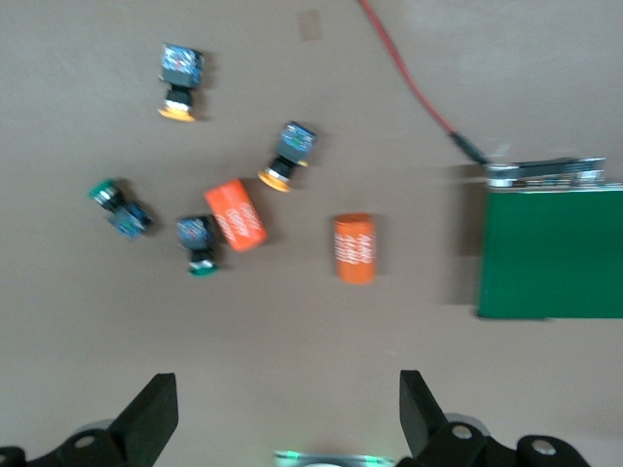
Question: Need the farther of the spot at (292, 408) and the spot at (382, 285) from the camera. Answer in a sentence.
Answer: The spot at (292, 408) is farther.

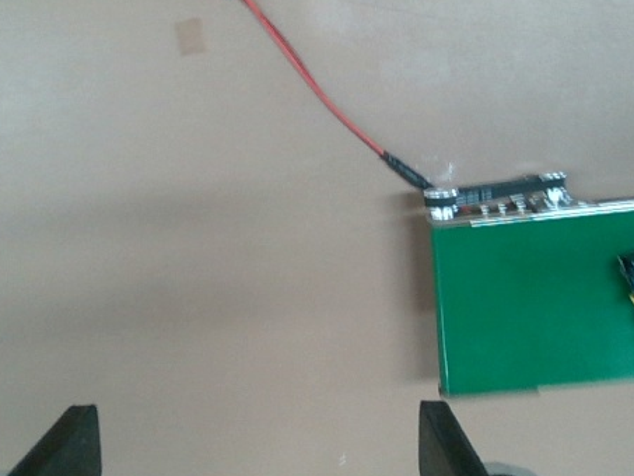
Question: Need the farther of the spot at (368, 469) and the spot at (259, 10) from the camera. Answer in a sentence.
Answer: The spot at (368, 469) is farther.

